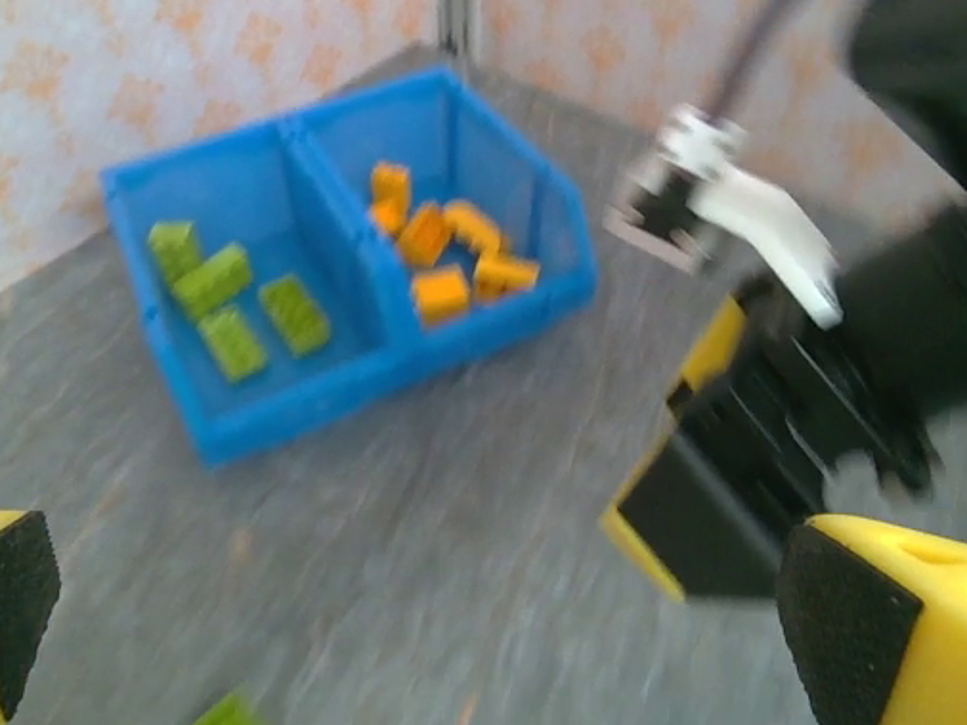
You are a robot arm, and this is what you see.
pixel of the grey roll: can't see any grey roll
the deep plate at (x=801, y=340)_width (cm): no deep plate in view
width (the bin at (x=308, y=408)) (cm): 31
